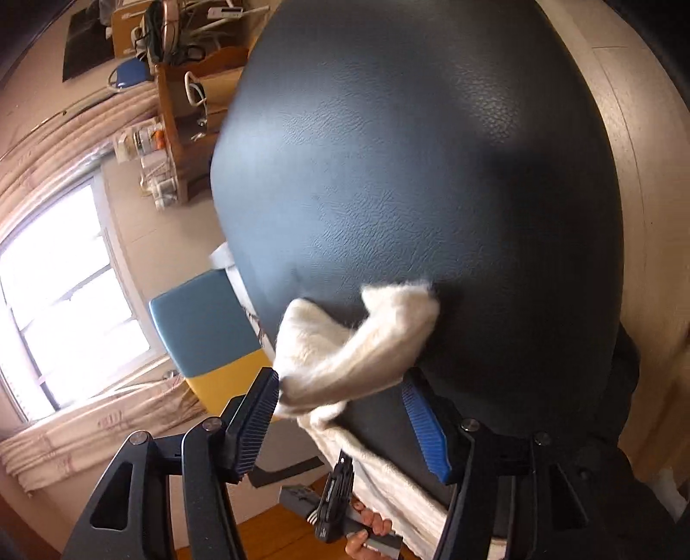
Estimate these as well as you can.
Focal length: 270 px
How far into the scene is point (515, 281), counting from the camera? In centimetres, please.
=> Roughly 9.8 cm.
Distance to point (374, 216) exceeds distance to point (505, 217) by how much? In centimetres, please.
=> Roughly 6.3 cm.
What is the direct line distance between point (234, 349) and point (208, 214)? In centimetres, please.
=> Roughly 66.8 cm.
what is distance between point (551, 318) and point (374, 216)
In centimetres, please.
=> Roughly 11.2 cm.
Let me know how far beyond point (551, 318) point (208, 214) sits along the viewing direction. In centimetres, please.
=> Roughly 106.2 cm.
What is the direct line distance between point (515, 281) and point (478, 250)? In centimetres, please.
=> Roughly 2.3 cm.
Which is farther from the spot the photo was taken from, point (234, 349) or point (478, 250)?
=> Point (234, 349).
